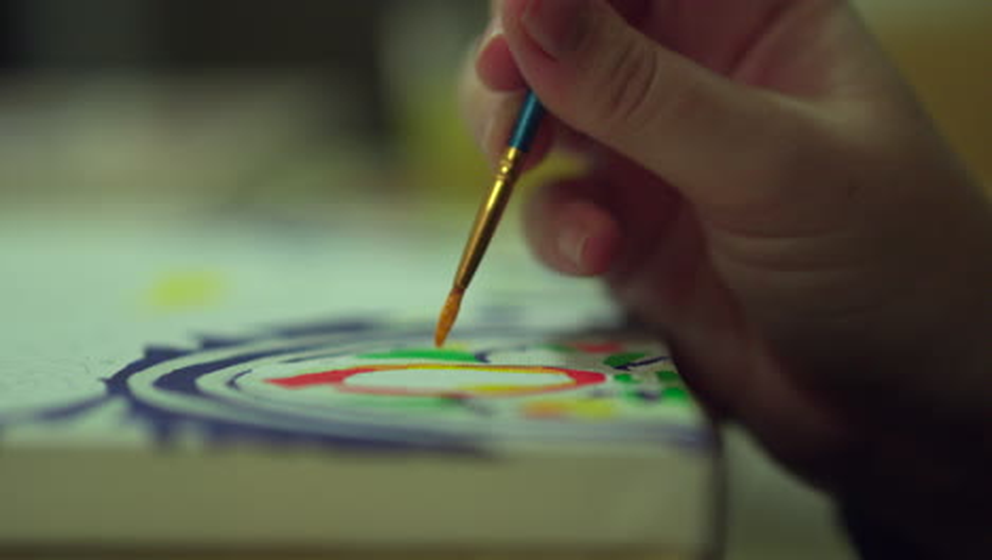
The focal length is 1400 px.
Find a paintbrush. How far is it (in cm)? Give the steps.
Position in the image: (490, 211)
Opposite edges: (435, 344), (537, 98)
Size in the image = sqrt((537 - 435)^2 + (344 - 98)^2) = 266 px
Physical size: about 4.2 cm
Depth = focal length * physical size / size in the image = 1400 * 4.2 / 266 = 22.1 cm
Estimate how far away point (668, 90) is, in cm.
20.5
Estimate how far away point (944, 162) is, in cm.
22.4
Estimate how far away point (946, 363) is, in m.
0.230
